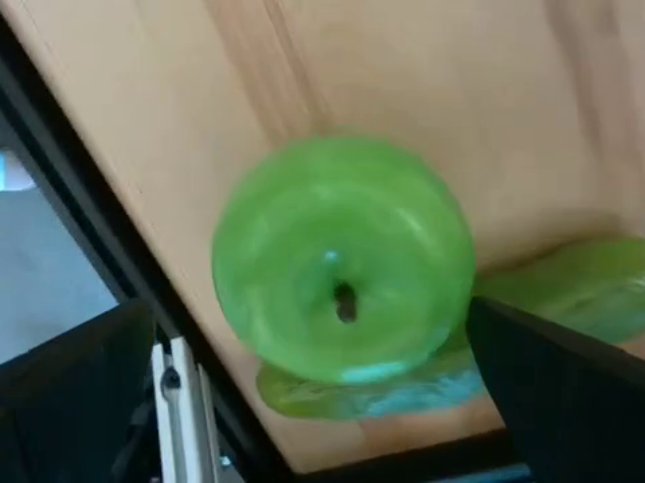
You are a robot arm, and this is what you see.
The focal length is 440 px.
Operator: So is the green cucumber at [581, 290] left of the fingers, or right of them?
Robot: Right.
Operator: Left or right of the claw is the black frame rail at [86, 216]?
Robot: Left.
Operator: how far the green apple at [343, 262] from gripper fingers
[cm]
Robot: Approximately 2.1cm.
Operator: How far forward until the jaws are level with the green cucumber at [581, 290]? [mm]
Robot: Approximately 43mm.
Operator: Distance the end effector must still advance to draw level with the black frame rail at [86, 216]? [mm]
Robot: Approximately 81mm.
